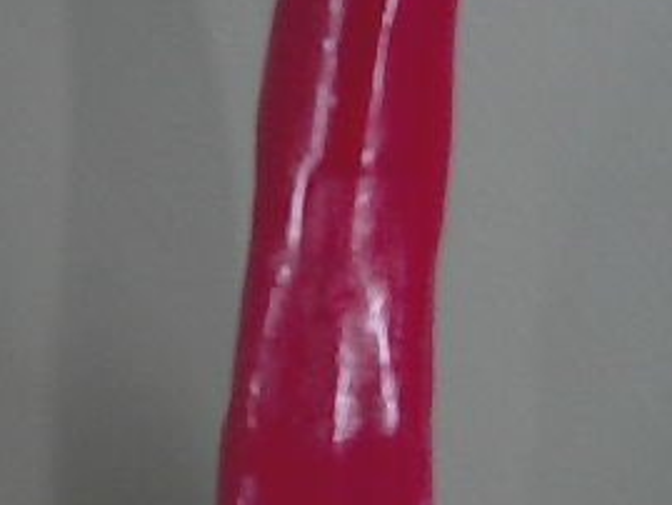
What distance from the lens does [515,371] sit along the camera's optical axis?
0.771 feet

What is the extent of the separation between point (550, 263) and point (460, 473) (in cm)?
4.6

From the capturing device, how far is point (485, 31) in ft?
0.792

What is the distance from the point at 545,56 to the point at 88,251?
101 mm

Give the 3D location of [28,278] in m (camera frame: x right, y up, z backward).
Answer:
(-0.062, -0.005, -0.229)

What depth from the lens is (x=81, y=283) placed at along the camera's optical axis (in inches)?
9.04

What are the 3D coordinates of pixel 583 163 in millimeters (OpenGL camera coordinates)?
(50, 18, -241)

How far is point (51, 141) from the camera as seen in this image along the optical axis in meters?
0.232

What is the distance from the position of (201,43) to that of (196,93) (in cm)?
1.0

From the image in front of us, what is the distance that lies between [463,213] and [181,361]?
6.4 cm

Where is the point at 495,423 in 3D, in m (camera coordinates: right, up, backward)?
(0.032, -0.034, -0.234)

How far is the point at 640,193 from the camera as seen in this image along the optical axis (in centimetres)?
24.1

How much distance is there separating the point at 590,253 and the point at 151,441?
96mm

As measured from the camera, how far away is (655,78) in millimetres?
244

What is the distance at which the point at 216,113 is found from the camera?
0.235 m

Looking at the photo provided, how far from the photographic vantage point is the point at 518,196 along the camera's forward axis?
0.239m

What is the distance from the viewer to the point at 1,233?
0.752 feet
